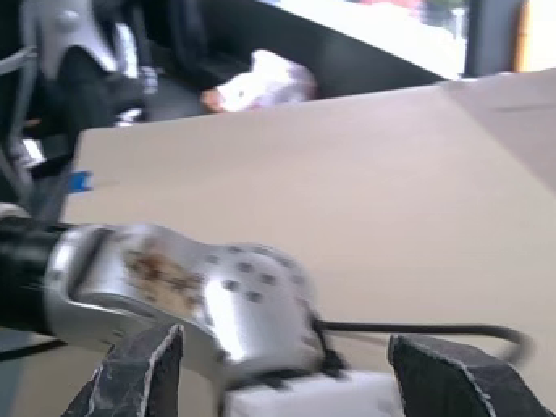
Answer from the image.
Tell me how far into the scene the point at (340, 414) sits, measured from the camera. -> ~18.6 centimeters
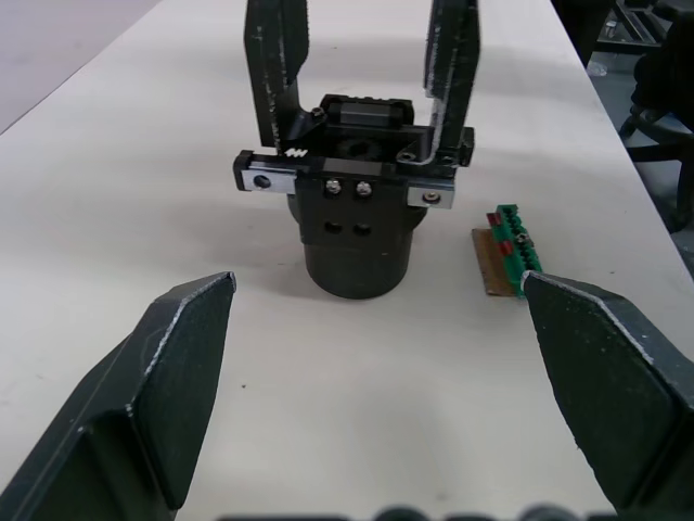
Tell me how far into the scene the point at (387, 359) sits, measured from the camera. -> ~16.3 centimeters
